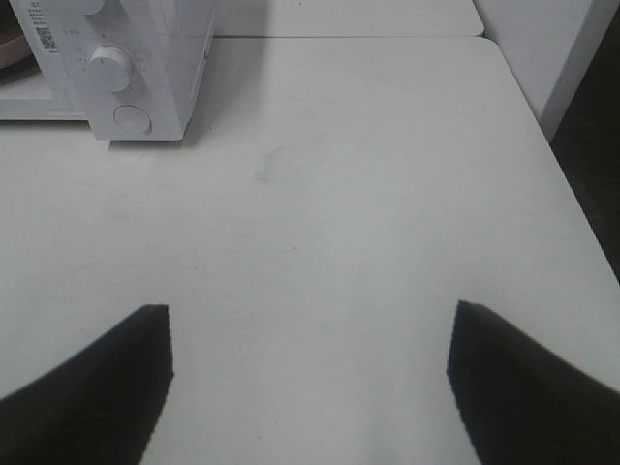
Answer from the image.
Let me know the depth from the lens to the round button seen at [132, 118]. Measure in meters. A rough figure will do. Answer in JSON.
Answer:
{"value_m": 0.50}
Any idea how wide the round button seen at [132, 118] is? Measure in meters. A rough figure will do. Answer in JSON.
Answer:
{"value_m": 0.04}
